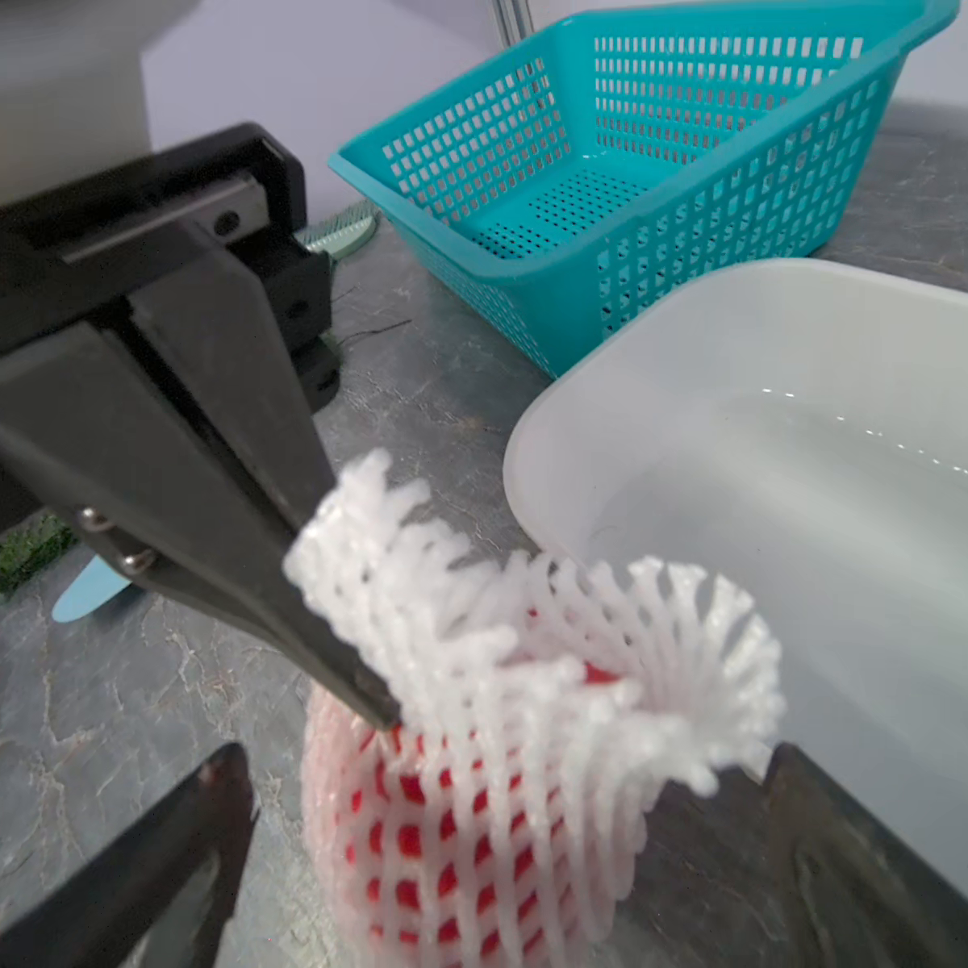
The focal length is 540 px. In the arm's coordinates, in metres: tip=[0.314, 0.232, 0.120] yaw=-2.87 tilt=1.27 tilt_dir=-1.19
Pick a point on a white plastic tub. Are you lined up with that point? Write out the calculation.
White plastic tub: pixel (939, 545)
Where the gripper would land if it went straight down: (616, 897)
Gap right in the image ≈ 0.130 m
Gap up in the image ≈ 0.090 m
Image right, in the arm's axes = (cos(yaw), sin(yaw)) = (cos(-2.87), sin(-2.87)) = (-0.963, -0.268)
Image up, in the arm's axes = (-sin(yaw), cos(yaw)) = (0.268, -0.963)
Move = gap right × image right + gap up × image up = 0.130 × (-0.963, -0.268) + 0.090 × (0.268, -0.963) = (-0.101, -0.122) m
New position = tip + move = (0.314, 0.232) + (-0.101, -0.122) = (0.213, 0.110) m
Length of the move = √((-0.101)² + (-0.122)²) = 0.158 m
Lined up (within 0.02 m)? 0.158 ≥ 0.02, so no
